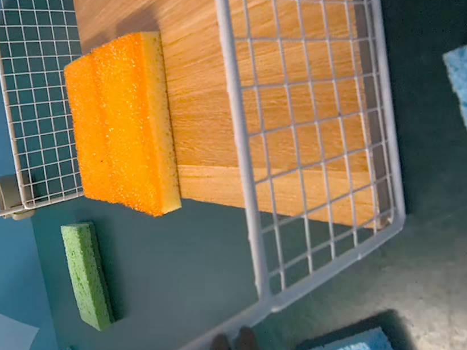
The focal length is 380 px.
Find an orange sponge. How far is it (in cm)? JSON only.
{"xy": [115, 80], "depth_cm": 27.2}
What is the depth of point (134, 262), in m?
0.382
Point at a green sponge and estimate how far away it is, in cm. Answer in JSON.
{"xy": [81, 244], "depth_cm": 44.6}
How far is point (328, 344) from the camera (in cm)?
20.1
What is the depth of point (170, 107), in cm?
25.8
